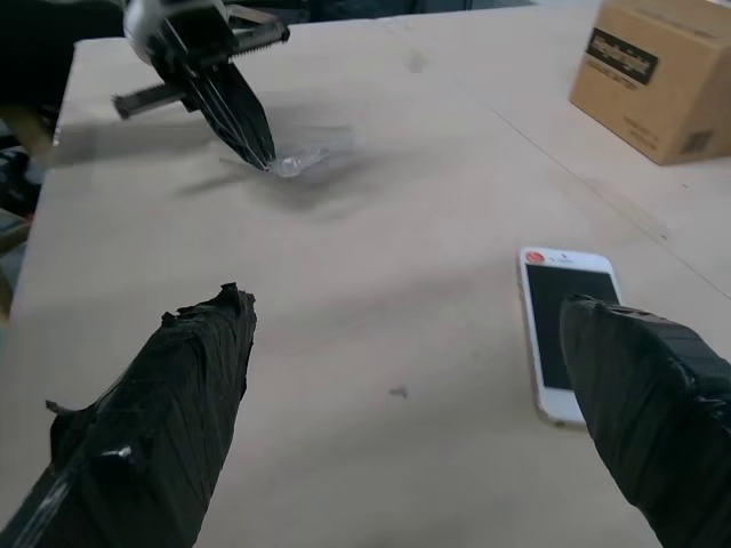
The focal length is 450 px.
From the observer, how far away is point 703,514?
0.199 feet

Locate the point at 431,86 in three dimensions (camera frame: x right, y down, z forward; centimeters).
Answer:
(7.0, -18.6, 44.6)

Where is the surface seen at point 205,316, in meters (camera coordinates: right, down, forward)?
(-0.029, 0.008, 0.083)

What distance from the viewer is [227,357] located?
0.278 feet

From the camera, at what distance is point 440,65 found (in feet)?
1.590

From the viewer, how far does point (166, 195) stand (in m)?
0.305

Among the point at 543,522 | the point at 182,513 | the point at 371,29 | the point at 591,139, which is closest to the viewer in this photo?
the point at 182,513

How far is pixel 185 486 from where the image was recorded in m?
0.066

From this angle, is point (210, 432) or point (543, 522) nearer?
point (210, 432)

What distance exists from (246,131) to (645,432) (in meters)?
0.266

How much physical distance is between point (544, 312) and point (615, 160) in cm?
19.6

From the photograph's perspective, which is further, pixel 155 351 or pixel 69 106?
pixel 69 106

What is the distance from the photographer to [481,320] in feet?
0.772

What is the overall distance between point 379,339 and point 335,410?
0.145ft

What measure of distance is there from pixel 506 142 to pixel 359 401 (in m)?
0.271

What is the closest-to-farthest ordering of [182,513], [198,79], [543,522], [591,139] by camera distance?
[182,513], [543,522], [198,79], [591,139]

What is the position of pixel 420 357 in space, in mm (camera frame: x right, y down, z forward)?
(29, 41, 219)

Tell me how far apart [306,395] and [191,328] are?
0.134 m

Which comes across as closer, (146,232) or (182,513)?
(182,513)

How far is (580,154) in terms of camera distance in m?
0.364

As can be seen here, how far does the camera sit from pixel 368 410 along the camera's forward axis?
198 mm

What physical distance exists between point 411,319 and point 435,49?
1.324ft

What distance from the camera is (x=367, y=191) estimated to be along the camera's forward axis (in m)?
0.313
